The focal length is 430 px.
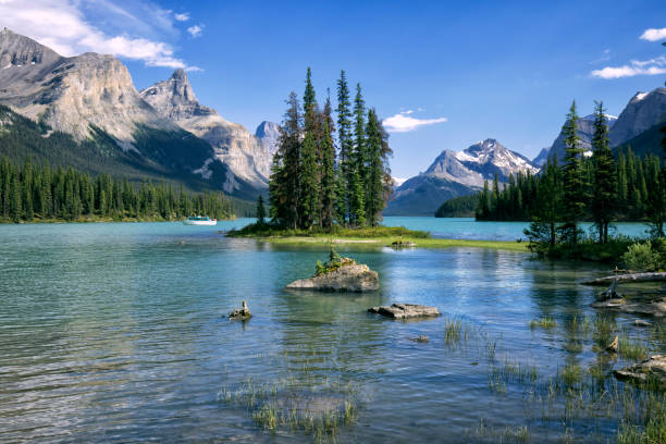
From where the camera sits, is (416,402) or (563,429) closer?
(563,429)

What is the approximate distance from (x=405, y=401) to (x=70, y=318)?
16.7 metres

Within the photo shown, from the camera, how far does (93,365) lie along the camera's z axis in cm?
1294

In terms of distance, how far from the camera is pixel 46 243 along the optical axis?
69.2 m

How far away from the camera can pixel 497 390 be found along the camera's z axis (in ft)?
35.7

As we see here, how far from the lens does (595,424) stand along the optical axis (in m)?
8.76

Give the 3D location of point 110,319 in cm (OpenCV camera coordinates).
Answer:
(-1011, 442, 1941)

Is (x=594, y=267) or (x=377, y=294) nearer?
(x=377, y=294)

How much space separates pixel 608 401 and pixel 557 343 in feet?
18.7

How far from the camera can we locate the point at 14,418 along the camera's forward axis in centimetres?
919

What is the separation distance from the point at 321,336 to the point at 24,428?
966cm

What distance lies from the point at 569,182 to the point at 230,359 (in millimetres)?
51366

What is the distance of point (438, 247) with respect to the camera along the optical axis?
64.5m

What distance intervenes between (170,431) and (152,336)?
8614 mm

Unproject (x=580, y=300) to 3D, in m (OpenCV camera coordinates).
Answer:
(13.98, 4.46, 24.12)

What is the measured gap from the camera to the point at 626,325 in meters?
17.9

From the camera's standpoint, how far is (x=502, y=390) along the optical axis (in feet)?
35.6

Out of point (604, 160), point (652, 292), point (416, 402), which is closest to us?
point (416, 402)

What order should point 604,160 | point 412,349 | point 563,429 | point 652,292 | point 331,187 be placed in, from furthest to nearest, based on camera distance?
1. point 331,187
2. point 604,160
3. point 652,292
4. point 412,349
5. point 563,429

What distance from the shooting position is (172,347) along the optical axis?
48.9ft

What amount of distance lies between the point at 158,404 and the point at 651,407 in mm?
11086

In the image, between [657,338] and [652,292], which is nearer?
[657,338]

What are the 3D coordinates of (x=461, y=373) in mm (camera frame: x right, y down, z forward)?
(3705, 4362, 12273)
